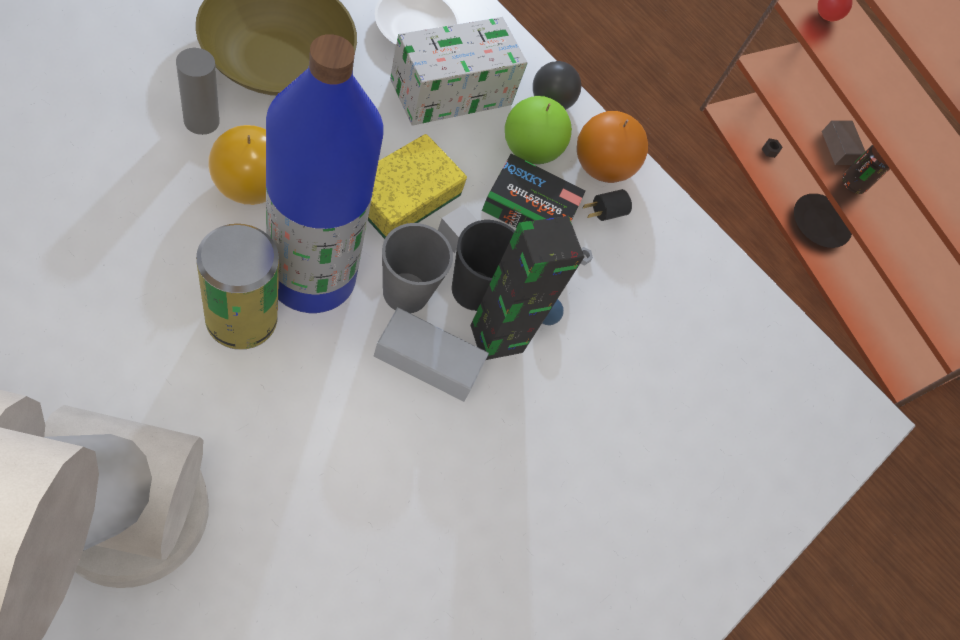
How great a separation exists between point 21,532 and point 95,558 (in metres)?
0.38

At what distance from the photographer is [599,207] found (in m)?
0.95

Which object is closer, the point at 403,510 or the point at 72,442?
the point at 72,442

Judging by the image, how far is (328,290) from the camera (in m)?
0.80

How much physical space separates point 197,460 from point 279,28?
540mm

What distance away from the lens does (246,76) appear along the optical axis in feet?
3.07

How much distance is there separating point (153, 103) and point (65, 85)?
88mm

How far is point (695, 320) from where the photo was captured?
3.052 feet

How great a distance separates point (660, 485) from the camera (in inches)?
32.90

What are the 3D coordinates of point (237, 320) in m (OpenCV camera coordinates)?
(-0.210, 0.000, 0.745)

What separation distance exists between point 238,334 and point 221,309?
45 millimetres

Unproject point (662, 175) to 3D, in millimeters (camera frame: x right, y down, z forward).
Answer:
(214, -170, 1011)

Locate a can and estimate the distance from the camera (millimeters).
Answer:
[239,285], 699 millimeters

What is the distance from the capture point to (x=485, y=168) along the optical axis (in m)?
0.96

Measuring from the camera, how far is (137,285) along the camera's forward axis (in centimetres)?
81.0

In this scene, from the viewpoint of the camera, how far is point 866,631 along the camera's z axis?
62.38 inches

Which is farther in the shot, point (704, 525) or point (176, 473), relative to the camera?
point (704, 525)

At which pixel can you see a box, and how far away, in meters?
[526,285], 0.716 meters

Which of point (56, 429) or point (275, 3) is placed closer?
point (56, 429)
